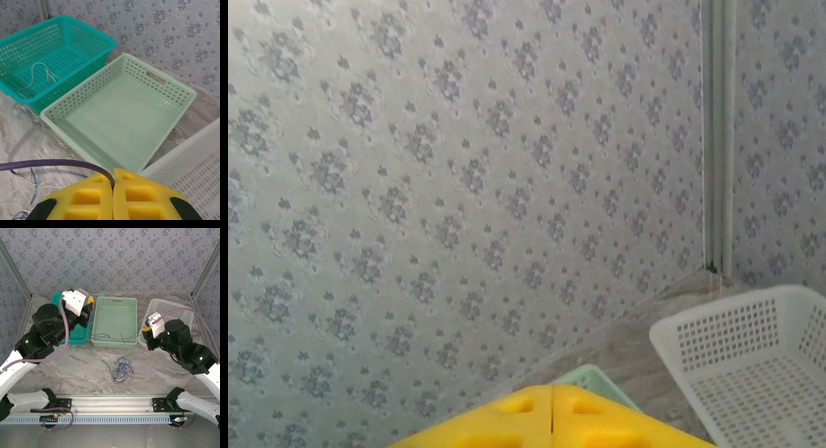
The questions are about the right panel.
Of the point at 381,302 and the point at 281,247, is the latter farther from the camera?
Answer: nope
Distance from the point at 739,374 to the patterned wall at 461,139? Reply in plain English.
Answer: My estimate is 53.9 centimetres.
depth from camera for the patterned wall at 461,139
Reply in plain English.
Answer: 61.0 centimetres, roughly.
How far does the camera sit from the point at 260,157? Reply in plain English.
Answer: About 49.9 centimetres from the camera.
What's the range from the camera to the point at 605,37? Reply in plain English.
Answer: Somewhere near 67.9 centimetres.
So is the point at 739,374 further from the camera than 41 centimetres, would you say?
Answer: yep
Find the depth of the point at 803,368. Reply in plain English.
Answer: The point at 803,368 sits about 64.2 centimetres away.
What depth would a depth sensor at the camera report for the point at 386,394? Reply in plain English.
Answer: Its depth is about 65.8 centimetres.
